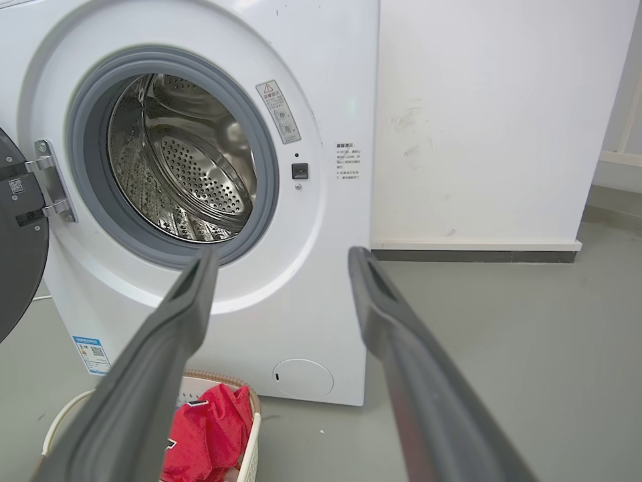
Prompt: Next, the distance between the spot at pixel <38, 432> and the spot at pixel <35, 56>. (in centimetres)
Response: Roughly 70.5 centimetres.

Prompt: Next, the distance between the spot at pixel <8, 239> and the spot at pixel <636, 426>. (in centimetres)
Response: Roughly 109.8 centimetres.

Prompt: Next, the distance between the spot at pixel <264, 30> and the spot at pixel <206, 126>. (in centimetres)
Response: Roughly 49.3 centimetres.

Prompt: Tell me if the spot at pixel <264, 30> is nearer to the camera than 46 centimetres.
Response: Yes.

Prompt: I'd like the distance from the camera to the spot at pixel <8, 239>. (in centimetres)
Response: Roughly 42.9 centimetres.

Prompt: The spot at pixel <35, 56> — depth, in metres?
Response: Roughly 0.391 metres.

